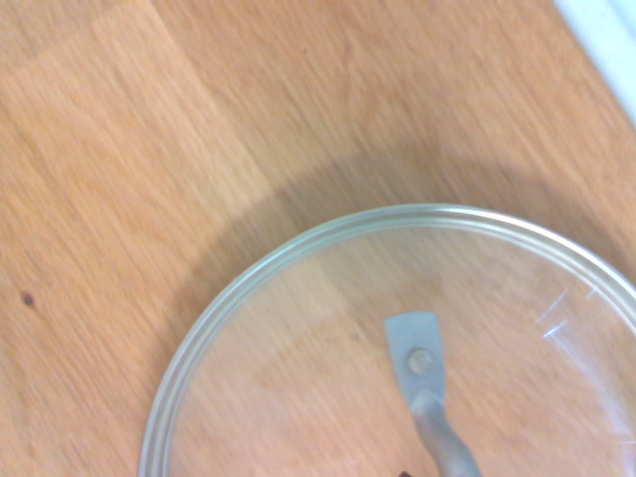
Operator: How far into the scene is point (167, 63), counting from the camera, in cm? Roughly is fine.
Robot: 18 cm
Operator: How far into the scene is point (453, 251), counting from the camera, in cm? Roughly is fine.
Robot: 18 cm
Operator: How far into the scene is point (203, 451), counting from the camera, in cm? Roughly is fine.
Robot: 18 cm
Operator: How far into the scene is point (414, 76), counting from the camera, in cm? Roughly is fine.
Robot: 18 cm
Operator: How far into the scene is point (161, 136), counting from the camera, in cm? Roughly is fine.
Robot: 18 cm
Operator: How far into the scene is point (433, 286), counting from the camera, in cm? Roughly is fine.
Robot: 18 cm
